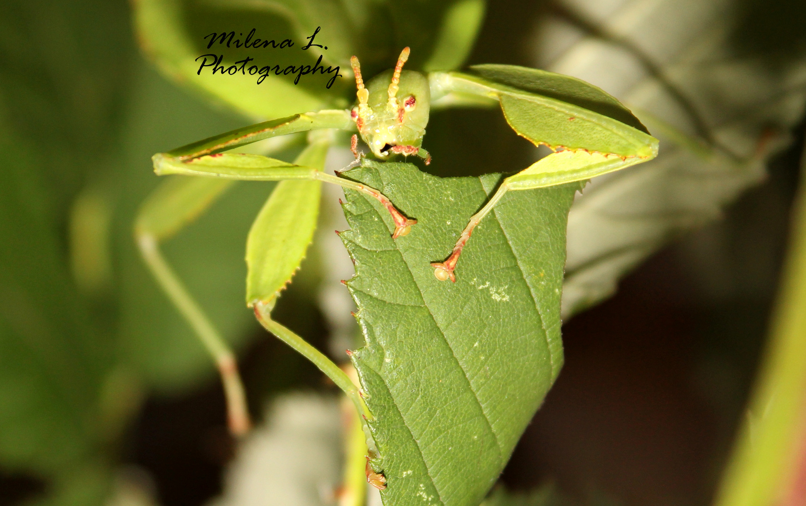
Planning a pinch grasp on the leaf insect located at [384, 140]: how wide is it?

1.5 inches

